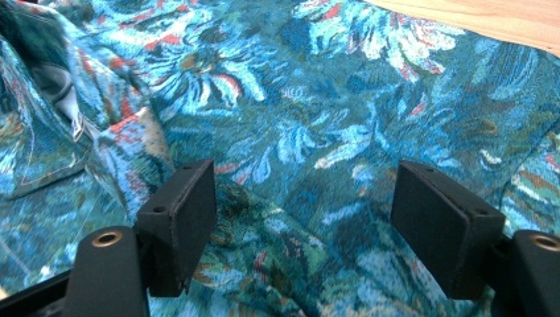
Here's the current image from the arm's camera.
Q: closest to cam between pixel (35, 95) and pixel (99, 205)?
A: pixel (99, 205)
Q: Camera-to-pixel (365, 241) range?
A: approx. 0.124 m
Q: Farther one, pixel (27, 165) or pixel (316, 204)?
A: pixel (27, 165)
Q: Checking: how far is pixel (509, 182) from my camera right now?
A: approx. 0.130 m
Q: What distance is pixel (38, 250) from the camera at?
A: approx. 0.130 m
